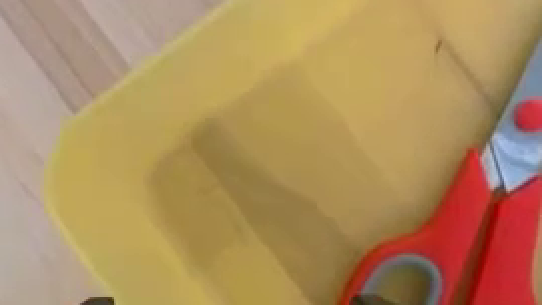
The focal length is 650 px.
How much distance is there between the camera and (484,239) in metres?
0.210

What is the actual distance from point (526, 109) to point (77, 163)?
0.431 feet

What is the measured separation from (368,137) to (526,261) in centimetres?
6.0

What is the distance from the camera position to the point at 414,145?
0.216 meters

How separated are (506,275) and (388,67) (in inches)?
2.91

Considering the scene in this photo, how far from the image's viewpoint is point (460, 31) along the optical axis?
0.218 m

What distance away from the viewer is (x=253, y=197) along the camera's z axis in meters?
0.216

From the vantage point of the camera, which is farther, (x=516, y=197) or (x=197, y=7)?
(x=197, y=7)

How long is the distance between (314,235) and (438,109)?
5.6 centimetres

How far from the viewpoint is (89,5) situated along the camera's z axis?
227 millimetres

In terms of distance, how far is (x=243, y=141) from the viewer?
8.60 inches

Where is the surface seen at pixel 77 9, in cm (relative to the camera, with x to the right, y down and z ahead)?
(-6.8, -5.0, 22.7)

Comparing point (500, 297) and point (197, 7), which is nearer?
point (500, 297)

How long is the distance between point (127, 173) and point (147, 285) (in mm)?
53

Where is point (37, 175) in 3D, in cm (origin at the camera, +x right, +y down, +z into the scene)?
(-8.3, 0.8, 22.4)

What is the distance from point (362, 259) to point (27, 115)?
0.125 meters

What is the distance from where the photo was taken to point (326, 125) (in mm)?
217

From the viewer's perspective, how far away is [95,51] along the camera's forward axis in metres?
0.226

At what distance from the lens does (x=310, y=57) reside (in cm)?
22.0

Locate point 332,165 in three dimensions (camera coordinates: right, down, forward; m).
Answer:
(0.019, 0.005, 0.216)
